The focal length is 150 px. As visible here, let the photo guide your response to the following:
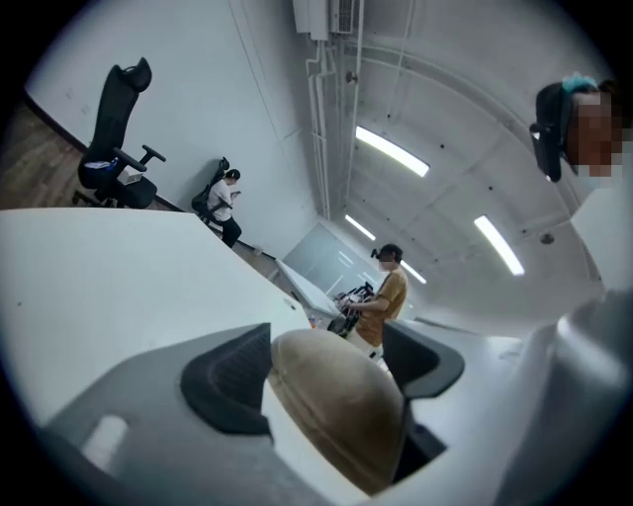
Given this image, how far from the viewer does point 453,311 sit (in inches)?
129.32

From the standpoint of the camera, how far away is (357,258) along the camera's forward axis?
501.1 cm

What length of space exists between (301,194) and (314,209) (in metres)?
1.21

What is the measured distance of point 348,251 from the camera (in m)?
5.09

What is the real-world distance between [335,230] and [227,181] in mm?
3996

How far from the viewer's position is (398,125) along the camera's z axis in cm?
188.8

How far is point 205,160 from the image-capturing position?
1.52m

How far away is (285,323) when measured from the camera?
15.28 inches

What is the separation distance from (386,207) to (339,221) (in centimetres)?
183.6

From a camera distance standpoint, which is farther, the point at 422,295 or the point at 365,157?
the point at 422,295

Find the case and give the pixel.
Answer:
[336,405]

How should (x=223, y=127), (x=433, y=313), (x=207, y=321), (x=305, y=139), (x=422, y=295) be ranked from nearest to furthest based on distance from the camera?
(x=207, y=321), (x=223, y=127), (x=305, y=139), (x=433, y=313), (x=422, y=295)

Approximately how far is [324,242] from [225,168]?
12.739 feet

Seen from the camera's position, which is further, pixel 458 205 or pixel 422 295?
pixel 422 295

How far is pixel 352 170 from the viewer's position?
12.494ft

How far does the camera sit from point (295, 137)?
7.957ft

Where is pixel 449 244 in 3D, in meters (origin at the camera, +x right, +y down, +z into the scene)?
(3.128, -0.130, 3.058)

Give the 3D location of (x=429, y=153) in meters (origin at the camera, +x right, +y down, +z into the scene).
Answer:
(1.757, -1.597, 1.900)
